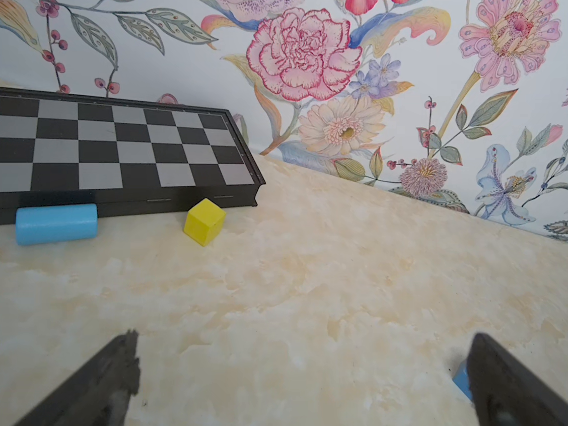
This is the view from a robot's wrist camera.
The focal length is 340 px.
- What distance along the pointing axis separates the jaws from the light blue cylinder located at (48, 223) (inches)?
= 6.7
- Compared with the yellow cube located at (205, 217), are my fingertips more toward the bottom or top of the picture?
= bottom
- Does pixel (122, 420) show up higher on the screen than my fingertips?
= no
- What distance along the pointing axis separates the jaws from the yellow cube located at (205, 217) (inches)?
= 8.9
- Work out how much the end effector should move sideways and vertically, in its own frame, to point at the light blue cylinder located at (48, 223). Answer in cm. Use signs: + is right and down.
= -21.5, 8.3
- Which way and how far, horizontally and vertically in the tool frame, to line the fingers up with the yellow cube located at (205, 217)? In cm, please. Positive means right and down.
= -10.1, 11.6
